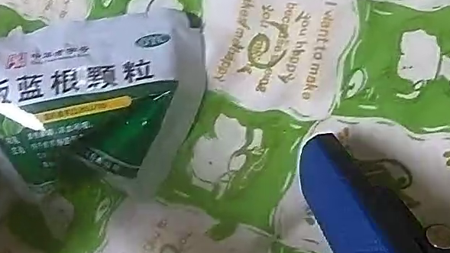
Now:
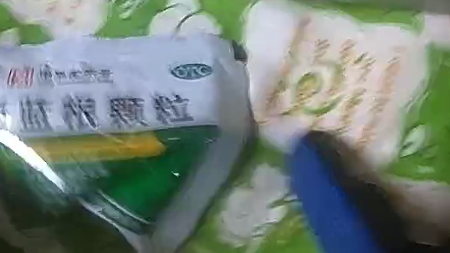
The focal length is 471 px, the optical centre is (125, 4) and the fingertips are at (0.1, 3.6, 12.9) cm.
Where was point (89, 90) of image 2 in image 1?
[71, 63]
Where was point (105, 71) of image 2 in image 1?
[83, 48]
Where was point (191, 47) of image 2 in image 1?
[152, 21]
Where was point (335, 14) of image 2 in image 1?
out of view
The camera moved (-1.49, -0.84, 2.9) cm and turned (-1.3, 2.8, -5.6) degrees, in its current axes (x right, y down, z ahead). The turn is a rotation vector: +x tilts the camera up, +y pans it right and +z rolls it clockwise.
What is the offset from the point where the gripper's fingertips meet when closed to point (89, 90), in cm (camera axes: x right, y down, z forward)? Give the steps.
Match in image 1: (71, 63)
Lens distortion: small
With the camera's turn undone = (71, 63) rotated by (1.3, -2.8, 5.6) degrees = (43, 46)
Shift in x = 43 - 89 = -46 px
Pixels from centre = 43 - 125 = -82 px
Depth = (focal length * move right - pixels from centre * move ahead) / shift = (471 * (-1.49) - (-82) * 2.9) / (-46) = (-701.79 - (-237.8)) / (-46) = -463.99 / (-46) = 10.1 cm
Right of the camera = (x - centre x) * depth / focal length = (89 - 125) * 10.1 / 471 = -0.8 cm
Down from the camera = (y - centre y) * depth / focal length = (90 - 4) * 10.1 / 471 = 1.8 cm
Offset = (right, down, depth) - fingertips = (-0.8, 1.8, 10.1) - (0.1, 3.6, 12.9) = (-0.9, -1.8, -2.8) cm
Is that point where the fingertips would close? no
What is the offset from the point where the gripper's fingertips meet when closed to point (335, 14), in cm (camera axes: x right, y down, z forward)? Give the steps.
Match in image 1: out of view, so can't triangulate
Depth by eye ~ 11.8 cm
Right of the camera ~ 5.7 cm
Down from the camera ~ 0.3 cm
Offset = (right, down, depth) - fingertips = (5.7, 0.3, 11.8) - (0.1, 3.6, 12.9) = (5.6, -3.3, -1.1) cm
Is that point where the fingertips would close? no
